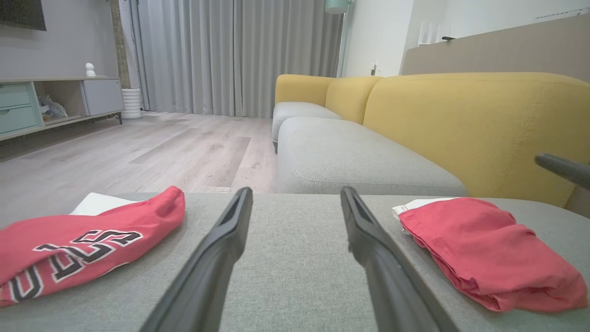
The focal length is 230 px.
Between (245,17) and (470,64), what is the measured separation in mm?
3056

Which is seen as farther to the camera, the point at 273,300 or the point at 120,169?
the point at 120,169

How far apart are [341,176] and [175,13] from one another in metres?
3.721

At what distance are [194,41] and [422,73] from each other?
3.077m

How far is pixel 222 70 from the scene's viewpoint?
131.07 inches

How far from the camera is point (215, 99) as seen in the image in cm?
345.3

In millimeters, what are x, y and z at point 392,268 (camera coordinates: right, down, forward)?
(29, 27, 66)

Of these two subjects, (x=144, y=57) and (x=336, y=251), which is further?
(x=144, y=57)

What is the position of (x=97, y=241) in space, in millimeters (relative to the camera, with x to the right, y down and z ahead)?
(-203, 67, 224)

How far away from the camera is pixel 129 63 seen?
301.7 centimetres

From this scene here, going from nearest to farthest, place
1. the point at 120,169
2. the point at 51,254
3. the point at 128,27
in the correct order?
the point at 51,254, the point at 120,169, the point at 128,27

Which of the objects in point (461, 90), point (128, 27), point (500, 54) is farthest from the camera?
point (128, 27)

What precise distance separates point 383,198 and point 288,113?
1470 millimetres

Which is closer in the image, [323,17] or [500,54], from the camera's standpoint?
[500,54]

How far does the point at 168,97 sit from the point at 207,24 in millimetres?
1205

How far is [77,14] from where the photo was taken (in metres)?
2.107

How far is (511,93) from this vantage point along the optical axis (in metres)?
0.617

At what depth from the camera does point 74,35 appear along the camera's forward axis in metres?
2.107

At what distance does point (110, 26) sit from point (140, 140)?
6.002 ft

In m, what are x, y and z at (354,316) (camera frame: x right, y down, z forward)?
(0.054, 0.128, 0.203)

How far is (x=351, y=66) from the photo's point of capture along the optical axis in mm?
2833

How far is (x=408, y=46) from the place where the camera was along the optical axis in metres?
1.674

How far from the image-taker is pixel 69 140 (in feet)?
5.935
